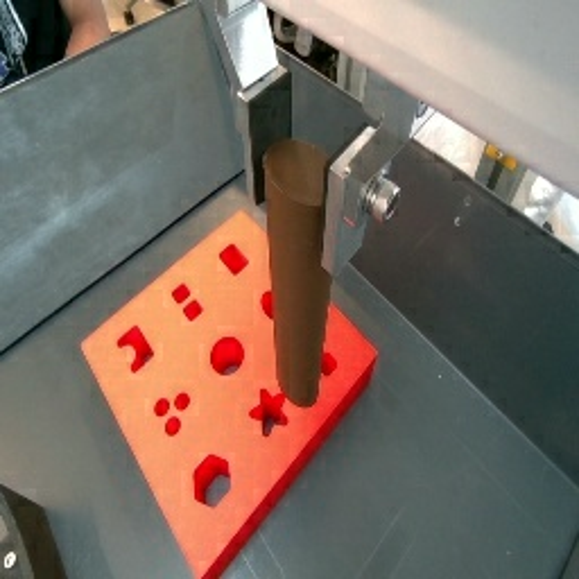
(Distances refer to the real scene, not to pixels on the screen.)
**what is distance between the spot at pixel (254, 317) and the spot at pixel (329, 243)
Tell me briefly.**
Just about 27.2 cm.

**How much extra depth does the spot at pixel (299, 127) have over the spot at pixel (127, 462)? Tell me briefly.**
By about 12.1 cm.

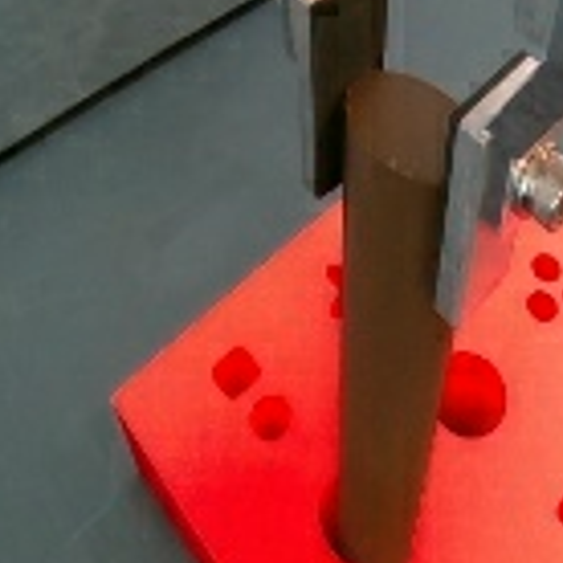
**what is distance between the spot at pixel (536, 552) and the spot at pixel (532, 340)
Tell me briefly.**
Just about 8.0 cm.

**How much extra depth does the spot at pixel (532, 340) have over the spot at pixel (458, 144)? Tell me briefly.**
By about 17.8 cm.

